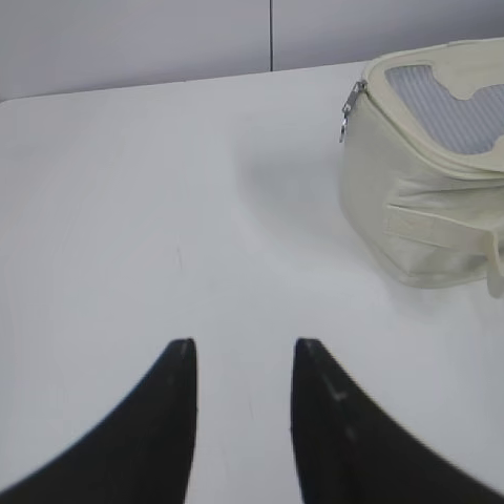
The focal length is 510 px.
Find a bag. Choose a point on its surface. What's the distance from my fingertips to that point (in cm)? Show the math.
Where the fingertips would meet: at (242, 387), depth ≈ 12.0 cm
Bag: at (441, 225), depth ≈ 38.6 cm
Forward = object depth - fingertip depth = 38.6 - 12.0 = 26.6 cm
Right of the fingertips ≈ 15.4 cm
Down from the fingertips ≈ -4.3 cm
Total distance = sqrt(forward^2 + right^2 + down^2) = sqrt(26.6^2 + 15.4^2 + (-4.3)^2) = 31.0 cm
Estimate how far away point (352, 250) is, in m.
0.47
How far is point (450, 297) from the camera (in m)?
0.43
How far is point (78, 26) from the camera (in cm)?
65.2
